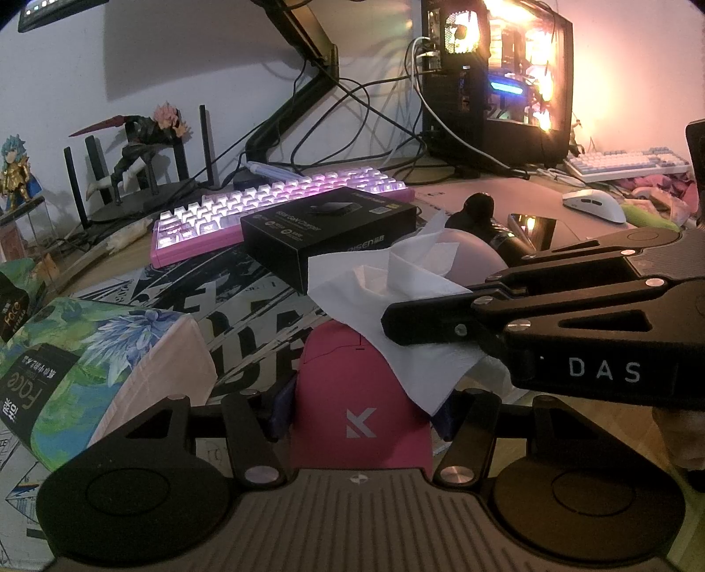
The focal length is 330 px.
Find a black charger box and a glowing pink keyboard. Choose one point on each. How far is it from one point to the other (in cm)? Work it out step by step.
Black charger box: at (341, 219), depth ≈ 26.9 cm
Glowing pink keyboard: at (189, 231), depth ≈ 30.2 cm
Difference across the image ≈ 16.1 cm
Depth difference = 30.2 − 26.9 = 3.3 cm
Straight-line distance = √(difference across the image² + depth difference²) = √(16.1² + 3.3²) = 16.4 cm
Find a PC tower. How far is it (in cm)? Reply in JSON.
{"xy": [498, 58], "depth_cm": 49.5}
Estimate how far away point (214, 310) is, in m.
0.230
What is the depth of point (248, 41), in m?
0.448
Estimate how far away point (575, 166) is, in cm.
58.3
